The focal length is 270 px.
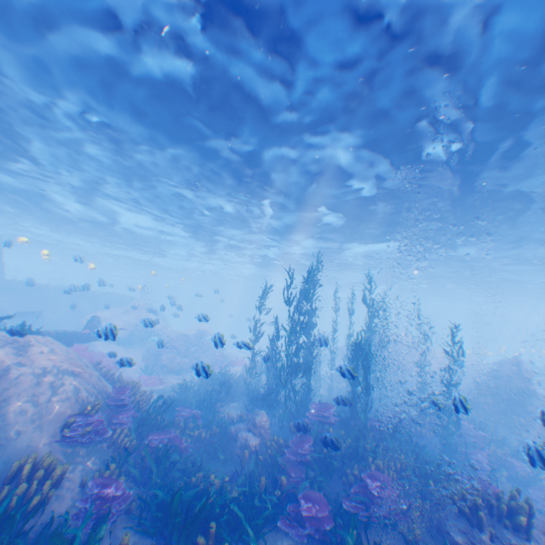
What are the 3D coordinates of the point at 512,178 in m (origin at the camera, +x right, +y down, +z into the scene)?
(10.85, -4.26, 12.34)

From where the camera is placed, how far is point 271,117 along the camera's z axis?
10289mm

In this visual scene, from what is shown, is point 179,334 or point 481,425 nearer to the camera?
point 481,425

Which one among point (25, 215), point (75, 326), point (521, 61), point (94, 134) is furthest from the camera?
point (75, 326)

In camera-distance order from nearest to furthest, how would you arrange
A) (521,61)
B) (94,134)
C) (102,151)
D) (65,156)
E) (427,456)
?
1. (521,61)
2. (427,456)
3. (94,134)
4. (102,151)
5. (65,156)

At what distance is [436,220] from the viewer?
57.9 ft

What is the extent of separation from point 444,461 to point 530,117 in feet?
42.4

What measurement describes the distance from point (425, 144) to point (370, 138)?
2.20m

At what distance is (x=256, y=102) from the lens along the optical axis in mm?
9680

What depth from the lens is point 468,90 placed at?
8297 millimetres

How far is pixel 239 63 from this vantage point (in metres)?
8.26

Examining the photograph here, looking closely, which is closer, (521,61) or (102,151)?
(521,61)

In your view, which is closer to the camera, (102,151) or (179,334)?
(102,151)

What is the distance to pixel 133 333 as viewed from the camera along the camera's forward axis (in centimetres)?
2739

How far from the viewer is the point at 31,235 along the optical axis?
118 ft

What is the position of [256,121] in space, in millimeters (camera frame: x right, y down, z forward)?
(-612, -5876, 10594)

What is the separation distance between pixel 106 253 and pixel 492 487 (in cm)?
4864

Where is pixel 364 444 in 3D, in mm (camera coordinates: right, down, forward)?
(3234, 6007, 9539)

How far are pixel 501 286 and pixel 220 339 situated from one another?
4013 centimetres

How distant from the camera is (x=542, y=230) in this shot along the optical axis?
56.6 feet

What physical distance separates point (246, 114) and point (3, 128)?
39.6 feet

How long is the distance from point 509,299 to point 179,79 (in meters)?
54.0

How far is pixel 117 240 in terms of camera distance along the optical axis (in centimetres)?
3338
